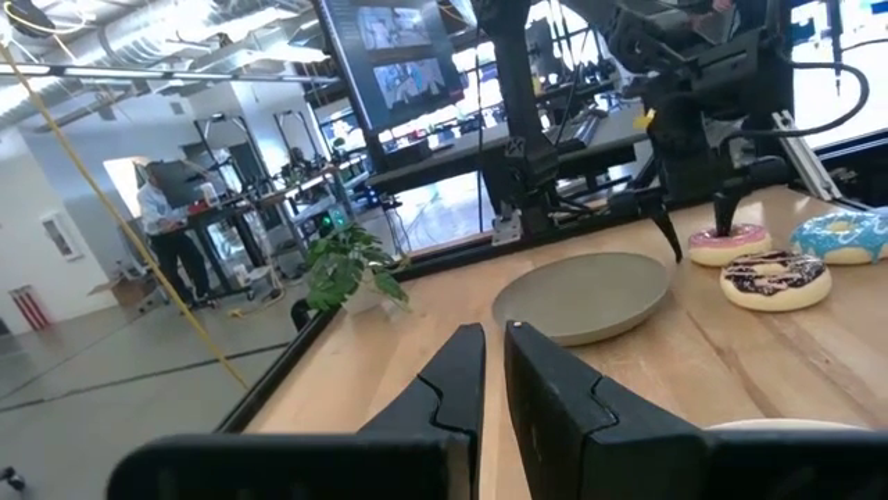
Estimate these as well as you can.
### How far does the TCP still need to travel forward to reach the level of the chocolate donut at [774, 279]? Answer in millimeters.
267

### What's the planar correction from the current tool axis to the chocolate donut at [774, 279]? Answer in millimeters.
278 right; 100 down

